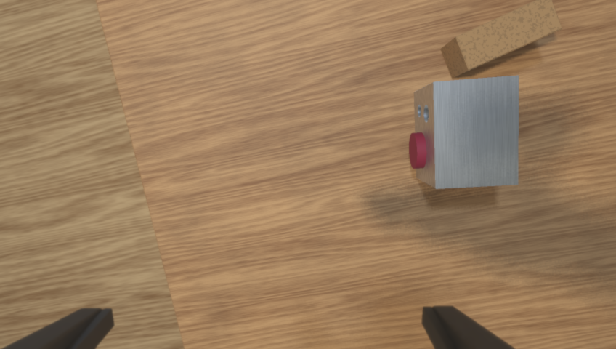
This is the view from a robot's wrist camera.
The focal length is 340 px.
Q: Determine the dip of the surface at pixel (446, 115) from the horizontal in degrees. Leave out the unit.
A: 0
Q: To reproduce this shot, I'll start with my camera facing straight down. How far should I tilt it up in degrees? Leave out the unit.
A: 8
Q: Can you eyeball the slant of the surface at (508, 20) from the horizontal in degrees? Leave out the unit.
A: 0
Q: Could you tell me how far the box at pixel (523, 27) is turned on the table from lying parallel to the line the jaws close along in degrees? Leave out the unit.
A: 24
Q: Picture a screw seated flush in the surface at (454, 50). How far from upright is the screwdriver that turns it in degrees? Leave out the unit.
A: 90
